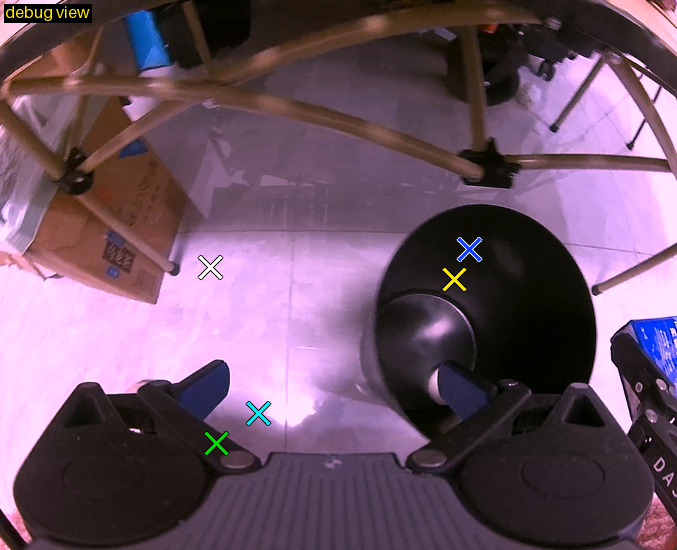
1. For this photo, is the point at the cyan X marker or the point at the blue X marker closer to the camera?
It looks like the point at the blue X marker is nearer.
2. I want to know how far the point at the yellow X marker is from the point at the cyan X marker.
approx 36.2 cm
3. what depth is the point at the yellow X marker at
Estimated at 45.7 cm.
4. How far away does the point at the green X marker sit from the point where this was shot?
That's 6.3 cm.
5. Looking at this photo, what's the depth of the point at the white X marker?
The point at the white X marker sits about 53.9 cm away.
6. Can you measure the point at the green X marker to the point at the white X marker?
Roughly 51.7 cm in a straight line.
